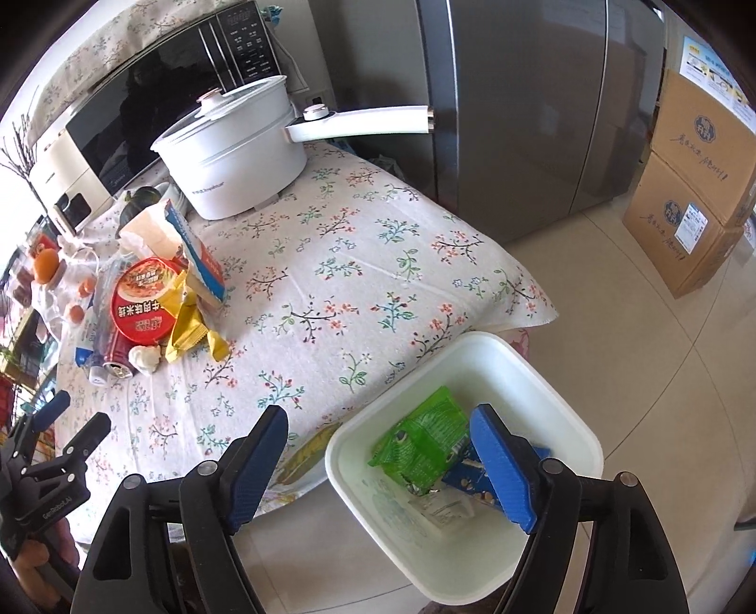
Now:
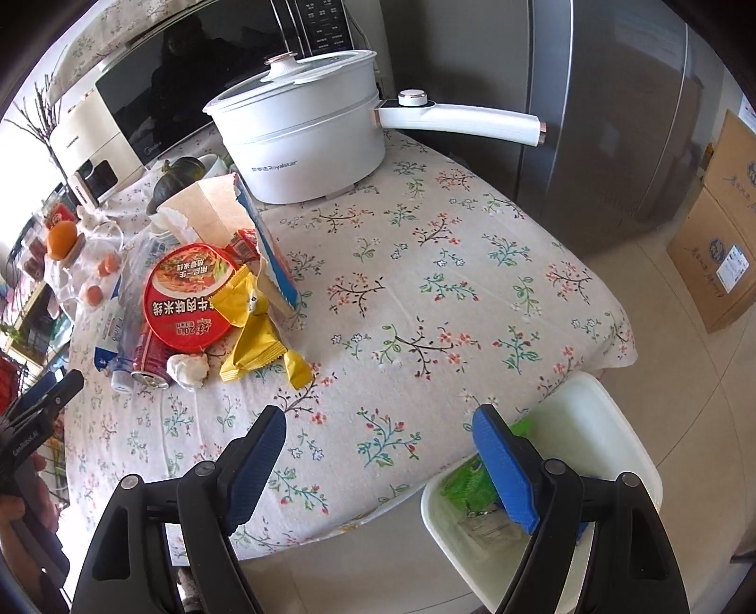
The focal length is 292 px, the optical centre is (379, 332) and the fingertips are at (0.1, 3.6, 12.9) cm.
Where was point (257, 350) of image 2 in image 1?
[188, 332]
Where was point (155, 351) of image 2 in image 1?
[120, 345]
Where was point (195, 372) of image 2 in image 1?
[149, 358]
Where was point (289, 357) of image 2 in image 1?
[210, 336]
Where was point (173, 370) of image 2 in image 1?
[133, 357]
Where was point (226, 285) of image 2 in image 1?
[171, 287]
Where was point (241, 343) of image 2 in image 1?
[176, 328]
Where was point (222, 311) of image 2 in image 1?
[168, 309]
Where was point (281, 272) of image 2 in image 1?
[207, 273]
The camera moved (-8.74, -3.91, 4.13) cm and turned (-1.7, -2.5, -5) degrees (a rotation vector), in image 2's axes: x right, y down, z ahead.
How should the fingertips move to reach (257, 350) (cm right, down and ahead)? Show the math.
Match in image 1: (188, 332)
Lens distortion: too large to triangulate
Depth ≈ 22.2 cm
Right of the camera ≈ -9.9 cm
Down from the camera ≈ 1.4 cm
From the fingertips = (right, down, depth) - fingertips = (-9.9, 1.4, 22.2) - (0.1, 3.6, 12.9) = (-10.0, -2.2, 9.3) cm
Between the fingers? no
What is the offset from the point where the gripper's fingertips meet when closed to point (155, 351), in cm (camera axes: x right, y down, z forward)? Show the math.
Match in image 1: (120, 345)
Lens distortion: too large to triangulate
Depth ≈ 23.3 cm
Right of the camera ≈ -23.0 cm
Down from the camera ≈ 2.0 cm
From the fingertips = (right, down, depth) - fingertips = (-23.0, 2.0, 23.3) - (0.1, 3.6, 12.9) = (-23.1, -1.6, 10.4) cm
Between the fingers? no
